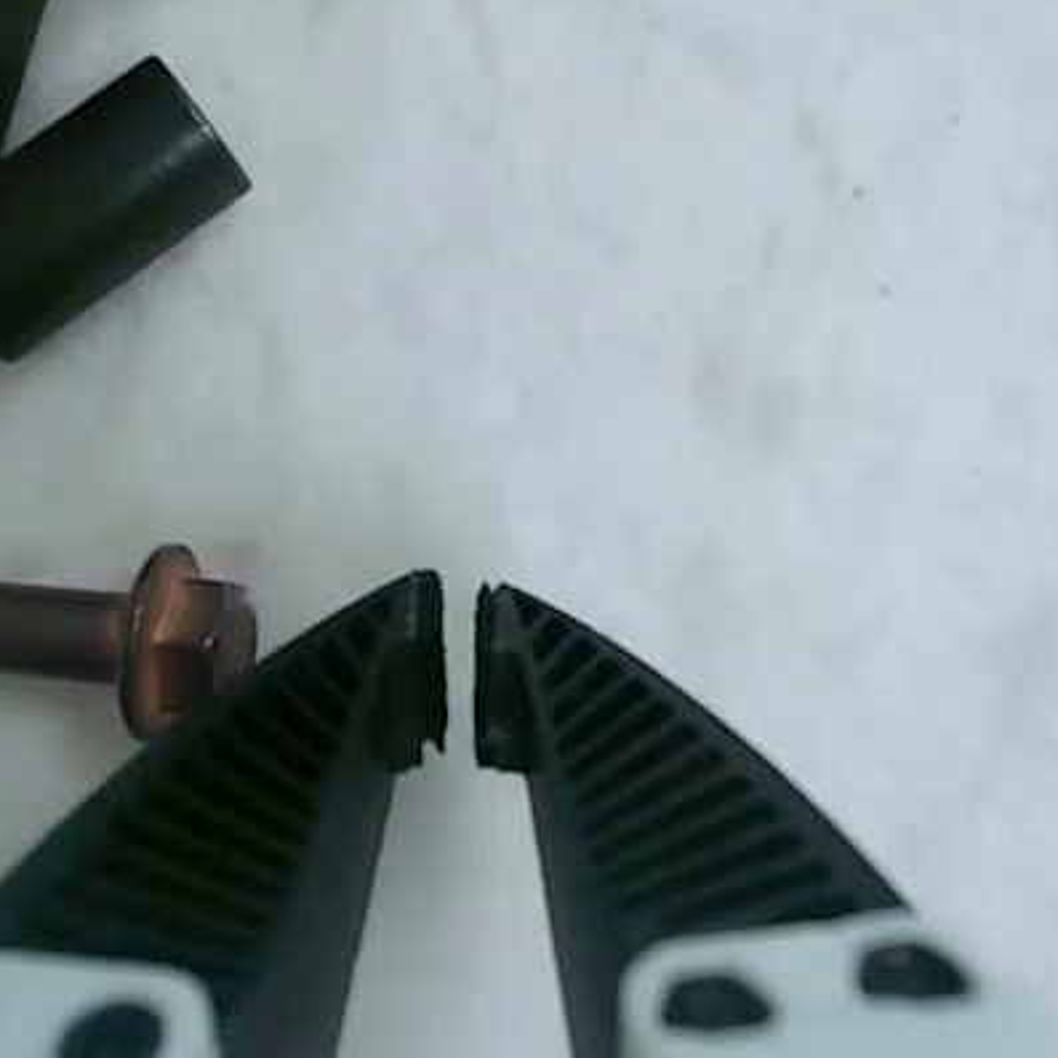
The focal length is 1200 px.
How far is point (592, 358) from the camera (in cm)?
14.2
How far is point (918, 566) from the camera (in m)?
0.140
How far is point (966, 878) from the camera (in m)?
0.136
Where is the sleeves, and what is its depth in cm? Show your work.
Location: (78, 206)
Edge pixels: (23, 146), (122, 281)
Span in the image = √((122 − 23)² + (281 − 146)²) = 167 px
True span ≈ 1.8 cm
Depth = focal length × true span ÷ span in the image = 1200 × 1.8 ÷ 167 = 12.9 cm
